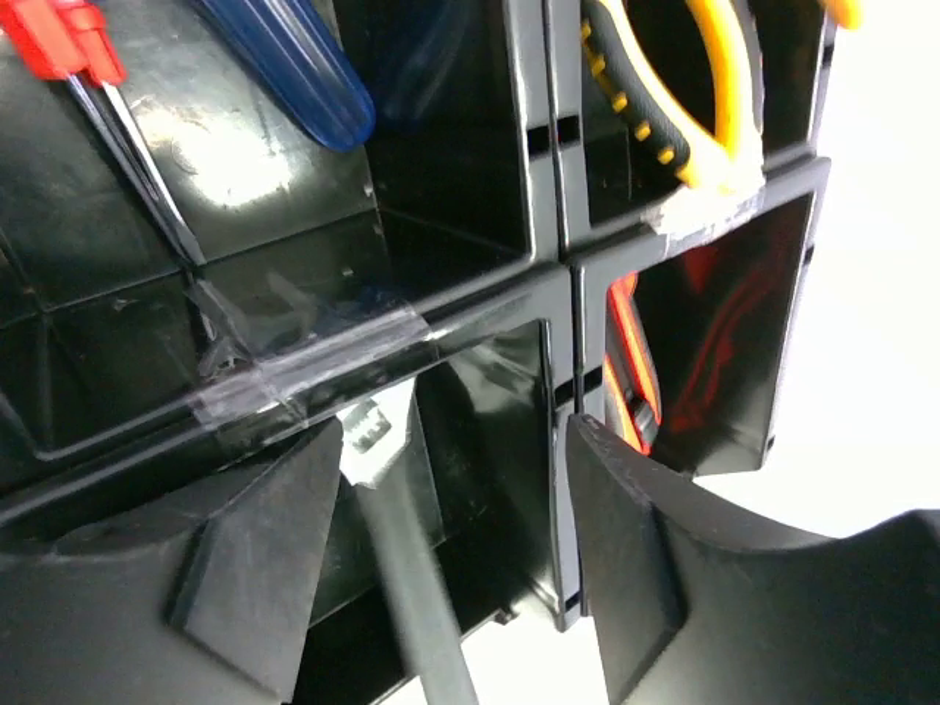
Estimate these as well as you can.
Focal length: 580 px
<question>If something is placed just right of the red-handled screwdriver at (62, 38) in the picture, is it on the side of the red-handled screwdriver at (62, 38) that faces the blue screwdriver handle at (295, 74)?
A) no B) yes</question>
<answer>B</answer>
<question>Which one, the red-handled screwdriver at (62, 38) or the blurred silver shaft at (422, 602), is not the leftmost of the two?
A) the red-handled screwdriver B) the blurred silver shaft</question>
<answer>B</answer>
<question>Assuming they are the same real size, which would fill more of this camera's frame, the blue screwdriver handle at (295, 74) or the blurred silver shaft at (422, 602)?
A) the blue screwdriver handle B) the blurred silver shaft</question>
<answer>A</answer>
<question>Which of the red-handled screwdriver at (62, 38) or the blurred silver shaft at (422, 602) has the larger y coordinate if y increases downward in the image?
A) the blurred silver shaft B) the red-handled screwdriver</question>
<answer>A</answer>
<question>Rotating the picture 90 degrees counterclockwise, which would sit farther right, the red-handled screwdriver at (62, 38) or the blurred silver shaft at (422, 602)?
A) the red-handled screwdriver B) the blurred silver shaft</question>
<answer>B</answer>
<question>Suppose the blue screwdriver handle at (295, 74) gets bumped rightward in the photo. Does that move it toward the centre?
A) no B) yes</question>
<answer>B</answer>
